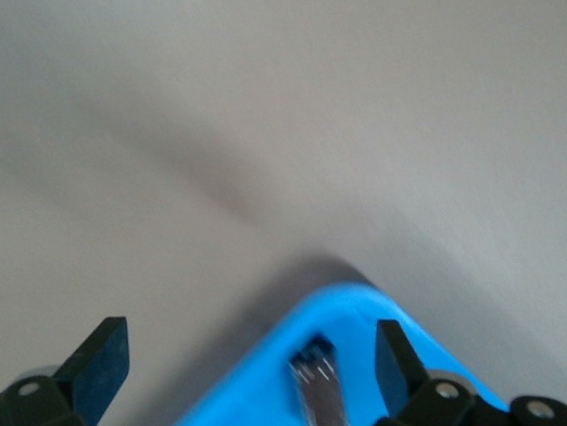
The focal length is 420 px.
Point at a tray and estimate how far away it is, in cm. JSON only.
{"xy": [362, 314], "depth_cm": 26.2}
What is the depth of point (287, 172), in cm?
24.7
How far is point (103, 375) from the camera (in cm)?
13.0
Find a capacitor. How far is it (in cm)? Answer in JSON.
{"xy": [319, 406], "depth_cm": 24.7}
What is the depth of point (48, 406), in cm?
9.6
